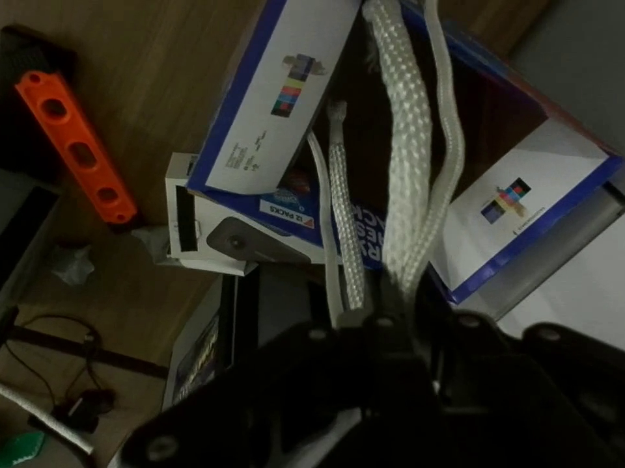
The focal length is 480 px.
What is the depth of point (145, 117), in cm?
52.9
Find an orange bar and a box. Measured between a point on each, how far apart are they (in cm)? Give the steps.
Orange bar: at (43, 90), depth ≈ 46.7 cm
Box: at (263, 119), depth ≈ 30.7 cm
Difference in the image plane ≈ 24.1 cm
Depth difference = 46.7 - 30.7 = 16.0 cm
Distance = √(difference in the image plane² + depth difference²) = √(24.1² + 16.0²) = 28.9 cm
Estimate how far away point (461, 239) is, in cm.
40.9
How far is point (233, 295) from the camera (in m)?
0.571
